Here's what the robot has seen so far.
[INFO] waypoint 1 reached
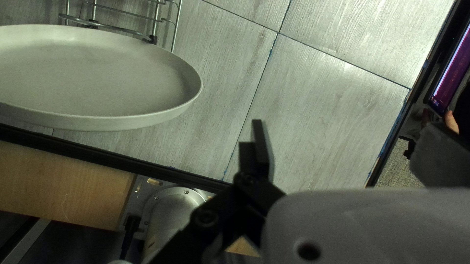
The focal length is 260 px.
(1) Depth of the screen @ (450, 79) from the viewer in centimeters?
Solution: ~53.0 centimetres
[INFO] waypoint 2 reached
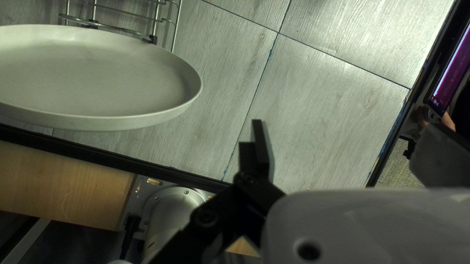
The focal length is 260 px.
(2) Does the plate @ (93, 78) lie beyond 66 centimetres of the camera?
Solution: No
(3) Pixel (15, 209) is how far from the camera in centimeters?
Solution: ~47.0 centimetres
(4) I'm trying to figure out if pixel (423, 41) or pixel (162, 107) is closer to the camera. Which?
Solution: Pixel (162, 107)
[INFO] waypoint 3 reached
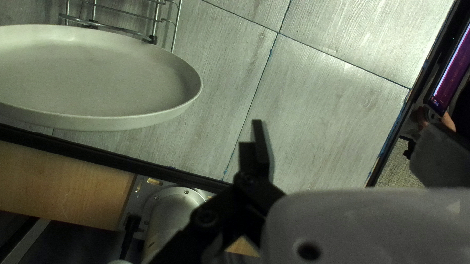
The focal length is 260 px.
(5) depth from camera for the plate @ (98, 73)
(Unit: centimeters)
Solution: ~34.5 centimetres
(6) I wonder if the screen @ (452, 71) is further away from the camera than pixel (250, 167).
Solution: Yes
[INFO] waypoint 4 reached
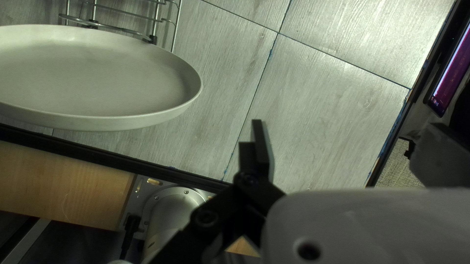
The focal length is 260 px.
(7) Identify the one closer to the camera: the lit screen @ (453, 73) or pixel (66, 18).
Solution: Pixel (66, 18)
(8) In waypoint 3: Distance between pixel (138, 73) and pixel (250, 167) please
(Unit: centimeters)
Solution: ~31.7 centimetres
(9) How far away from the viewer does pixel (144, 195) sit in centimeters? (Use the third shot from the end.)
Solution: ~49.5 centimetres
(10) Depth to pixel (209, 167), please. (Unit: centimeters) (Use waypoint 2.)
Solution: ~51.0 centimetres
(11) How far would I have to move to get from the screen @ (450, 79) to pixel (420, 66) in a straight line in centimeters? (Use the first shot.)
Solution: ~6.6 centimetres
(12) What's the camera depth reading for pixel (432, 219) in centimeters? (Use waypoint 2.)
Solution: ~7.1 centimetres
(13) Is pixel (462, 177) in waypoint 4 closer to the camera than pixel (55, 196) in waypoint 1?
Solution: Yes
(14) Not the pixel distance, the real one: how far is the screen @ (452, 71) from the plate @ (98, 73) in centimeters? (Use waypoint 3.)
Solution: ~64.6 centimetres
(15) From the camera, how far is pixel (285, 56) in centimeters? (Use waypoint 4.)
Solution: ~47.7 centimetres
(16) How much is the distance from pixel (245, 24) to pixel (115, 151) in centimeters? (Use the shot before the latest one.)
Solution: ~32.1 centimetres
